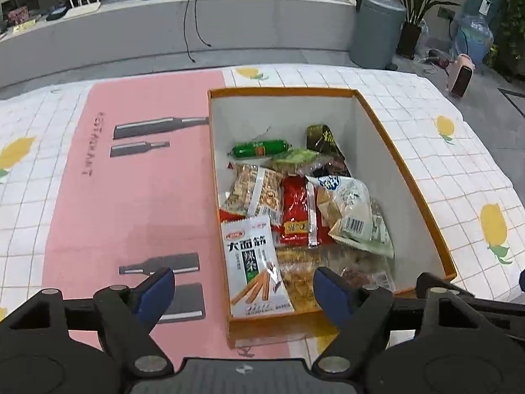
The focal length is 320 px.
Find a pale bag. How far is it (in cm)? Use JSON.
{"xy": [353, 208], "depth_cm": 30.0}
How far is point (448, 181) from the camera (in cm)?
44.4
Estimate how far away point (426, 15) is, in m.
1.584
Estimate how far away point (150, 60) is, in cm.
141.6
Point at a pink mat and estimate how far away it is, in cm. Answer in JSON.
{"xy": [150, 204], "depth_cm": 39.4}
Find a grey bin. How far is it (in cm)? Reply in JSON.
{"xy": [377, 30], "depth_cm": 124.3}
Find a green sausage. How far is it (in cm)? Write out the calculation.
Position in the image: (260, 148)
Endpoints: (231, 151), (290, 146)
Size in pixels = √((290 − 231)² + (151 − 146)²) = 59 px
Actual size ≈ 8.2 cm
Distance = focal length × actual size ÷ size in pixels = 320 × 8.2 ÷ 59 = 44.5 cm
